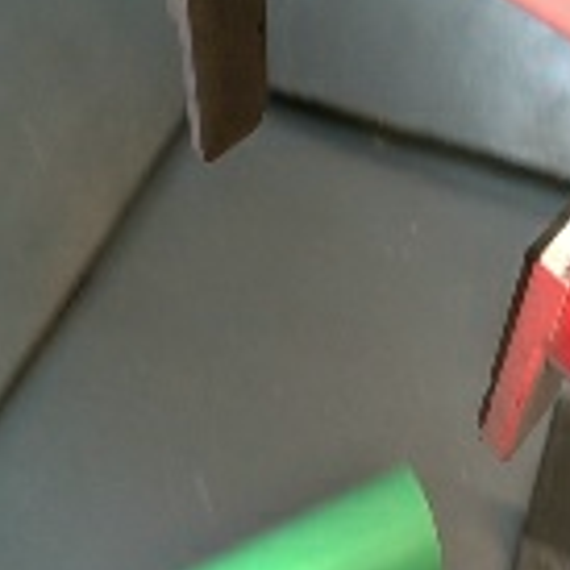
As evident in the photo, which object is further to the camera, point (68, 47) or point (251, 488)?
point (68, 47)

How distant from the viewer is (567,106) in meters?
0.312

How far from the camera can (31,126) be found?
0.969ft

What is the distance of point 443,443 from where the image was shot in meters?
0.250

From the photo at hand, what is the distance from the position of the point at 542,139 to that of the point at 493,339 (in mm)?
88

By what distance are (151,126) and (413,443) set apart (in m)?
0.180

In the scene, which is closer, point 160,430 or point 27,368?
point 160,430

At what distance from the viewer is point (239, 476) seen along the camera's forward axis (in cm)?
24.8

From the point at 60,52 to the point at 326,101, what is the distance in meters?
0.131

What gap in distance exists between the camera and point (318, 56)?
35.3 cm

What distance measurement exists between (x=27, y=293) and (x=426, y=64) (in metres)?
0.206

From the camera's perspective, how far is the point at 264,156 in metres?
0.347

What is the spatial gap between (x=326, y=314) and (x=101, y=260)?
0.109 metres

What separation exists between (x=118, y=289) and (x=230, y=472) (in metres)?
0.093

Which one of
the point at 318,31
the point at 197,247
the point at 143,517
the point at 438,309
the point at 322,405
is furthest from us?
the point at 318,31

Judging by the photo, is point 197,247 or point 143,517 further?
point 197,247

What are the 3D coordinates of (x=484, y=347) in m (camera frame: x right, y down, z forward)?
(0.085, 0.020, 0.273)

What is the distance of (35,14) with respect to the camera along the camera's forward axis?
307 millimetres

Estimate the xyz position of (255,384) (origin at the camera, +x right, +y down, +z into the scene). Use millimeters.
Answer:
(-12, 31, 270)

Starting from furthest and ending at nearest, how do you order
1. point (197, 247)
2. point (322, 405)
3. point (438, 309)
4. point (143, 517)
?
point (197, 247), point (438, 309), point (322, 405), point (143, 517)

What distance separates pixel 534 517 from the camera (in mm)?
219

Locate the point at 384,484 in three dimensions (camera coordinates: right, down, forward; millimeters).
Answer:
(33, 49, 208)

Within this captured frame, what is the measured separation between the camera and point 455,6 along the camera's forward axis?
328 millimetres
